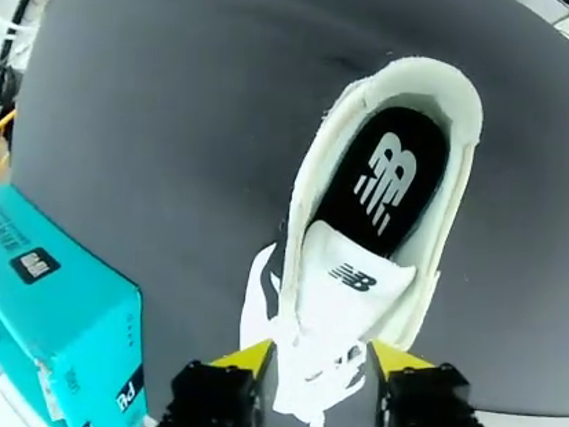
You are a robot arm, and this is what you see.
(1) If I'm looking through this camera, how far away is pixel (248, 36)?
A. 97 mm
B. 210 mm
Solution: B
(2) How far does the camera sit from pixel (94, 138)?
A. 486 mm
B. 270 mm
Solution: B
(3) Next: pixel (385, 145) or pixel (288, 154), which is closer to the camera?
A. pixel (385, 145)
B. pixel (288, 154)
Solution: A
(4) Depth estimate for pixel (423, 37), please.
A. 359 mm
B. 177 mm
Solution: B
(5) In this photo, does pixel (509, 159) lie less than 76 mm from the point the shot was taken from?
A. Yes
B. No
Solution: B
